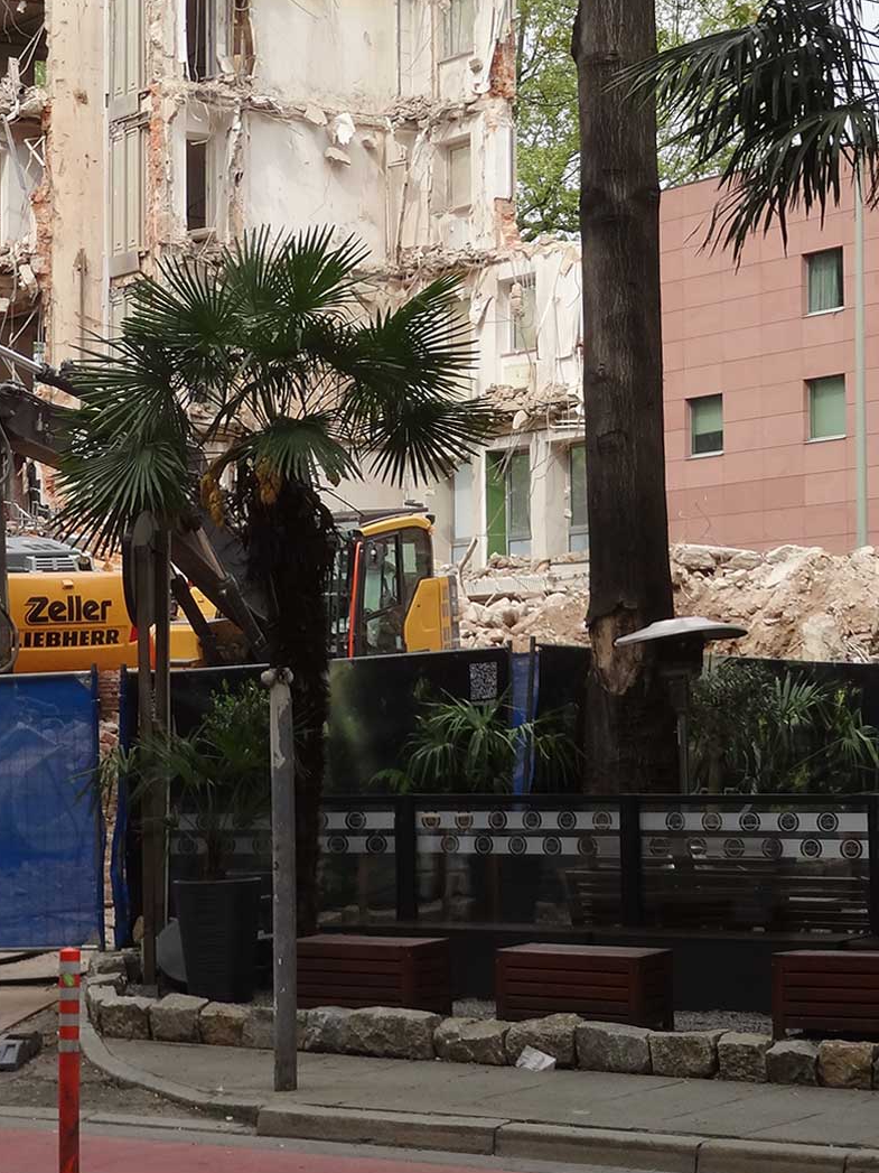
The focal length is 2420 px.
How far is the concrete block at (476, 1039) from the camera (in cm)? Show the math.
Edge pixels: (434, 1039), (505, 1043)
Actual size ≈ 35.7 cm
Size in pixels = √((505 - 434)² + (1043 - 1039)²) = 71 px
Distance = focal length · actual size / size in pixels = 2420 · 35.7 / 71 = 1216.8 cm
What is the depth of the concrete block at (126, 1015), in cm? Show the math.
Edge pixels: (96, 1017), (149, 1017)
Actual size ≈ 29.7 cm
Size in pixels = 149 - 96 = 53 px
Distance = focal length · actual size / size in pixels = 2420 · 29.7 / 53 = 1356.1 cm
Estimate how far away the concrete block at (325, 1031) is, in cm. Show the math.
Edge pixels: (298, 1032), (346, 1032)
Actual size ≈ 25.2 cm
Size in pixels = 346 - 298 = 48 px
Distance = focal length · actual size / size in pixels = 2420 · 25.2 / 48 = 1270.5 cm
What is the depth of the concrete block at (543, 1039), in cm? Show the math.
Edge pixels: (505, 1042), (576, 1042)
Actual size ≈ 35.0 cm
Size in pixels = 576 - 505 = 71 px
Distance = focal length · actual size / size in pixels = 2420 · 35.0 / 71 = 1193.0 cm
